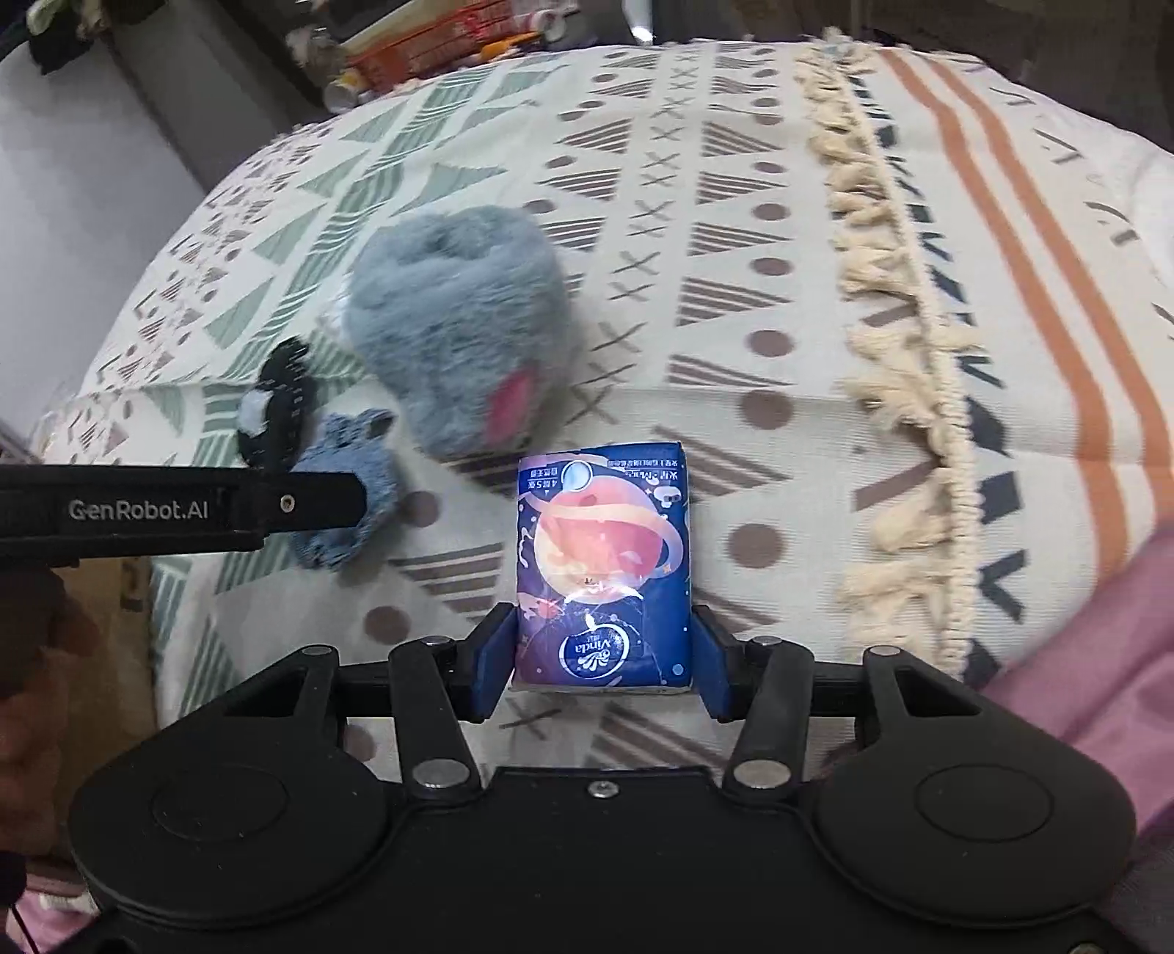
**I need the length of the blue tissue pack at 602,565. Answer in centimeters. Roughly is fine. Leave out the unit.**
6

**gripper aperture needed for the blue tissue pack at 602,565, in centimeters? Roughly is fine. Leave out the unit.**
4

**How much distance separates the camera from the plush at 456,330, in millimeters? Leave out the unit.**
150

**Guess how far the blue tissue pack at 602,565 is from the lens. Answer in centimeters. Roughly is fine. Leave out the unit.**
13

